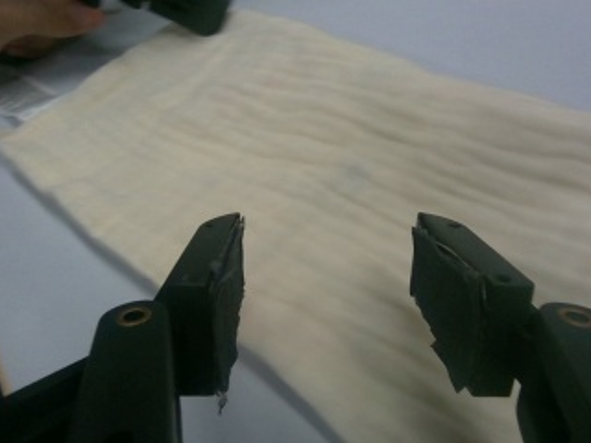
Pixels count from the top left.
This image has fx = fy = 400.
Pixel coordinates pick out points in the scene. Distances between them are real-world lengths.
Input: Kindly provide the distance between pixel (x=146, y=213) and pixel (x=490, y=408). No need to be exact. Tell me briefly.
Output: Approximately 14 cm.
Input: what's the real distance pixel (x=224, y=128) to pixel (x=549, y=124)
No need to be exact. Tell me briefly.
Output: Straight line: 14 cm.
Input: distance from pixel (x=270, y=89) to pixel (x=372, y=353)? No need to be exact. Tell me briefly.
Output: Looks like 13 cm.
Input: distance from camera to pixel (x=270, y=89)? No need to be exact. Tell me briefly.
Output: About 20 cm.
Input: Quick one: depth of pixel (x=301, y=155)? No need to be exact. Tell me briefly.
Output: The camera is 17 cm from pixel (x=301, y=155).
